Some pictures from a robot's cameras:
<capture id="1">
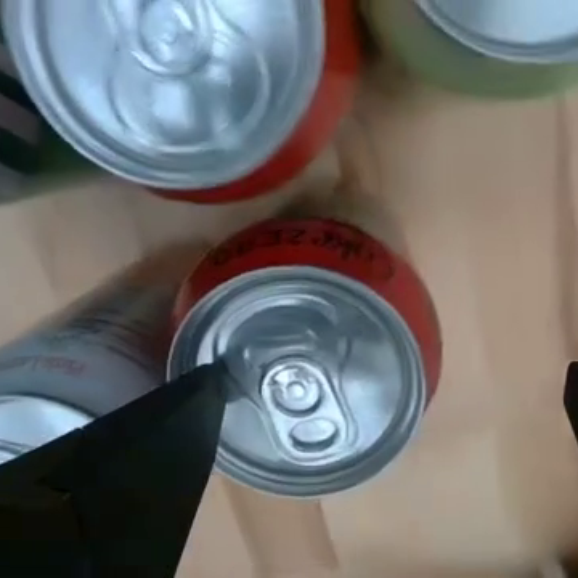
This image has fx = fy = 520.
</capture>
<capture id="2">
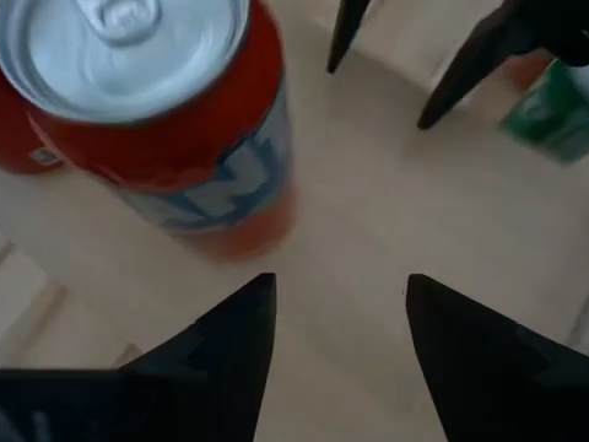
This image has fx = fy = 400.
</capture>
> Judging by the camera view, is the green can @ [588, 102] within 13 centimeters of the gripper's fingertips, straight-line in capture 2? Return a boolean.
False
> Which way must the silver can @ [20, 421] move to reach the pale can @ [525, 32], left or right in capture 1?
Right.
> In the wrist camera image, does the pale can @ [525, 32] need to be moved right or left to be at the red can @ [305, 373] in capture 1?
Left.
